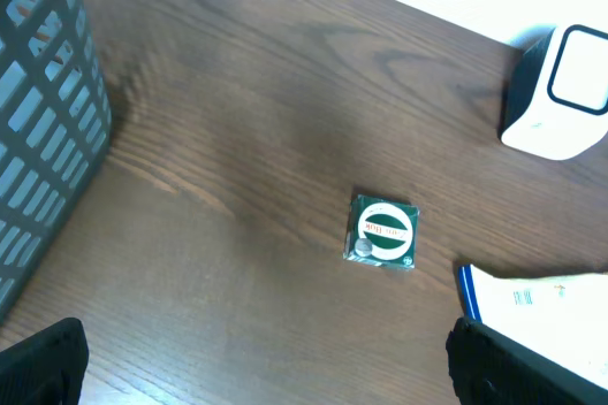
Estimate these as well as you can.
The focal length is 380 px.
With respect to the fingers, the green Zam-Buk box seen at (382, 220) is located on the right.
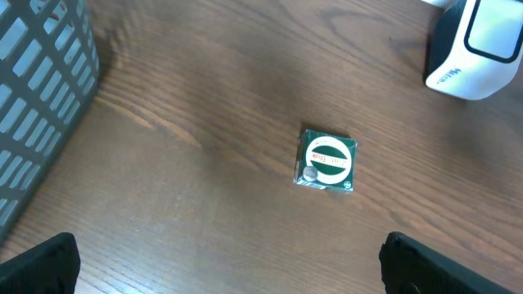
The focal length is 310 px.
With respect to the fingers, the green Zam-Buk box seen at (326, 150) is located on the right.
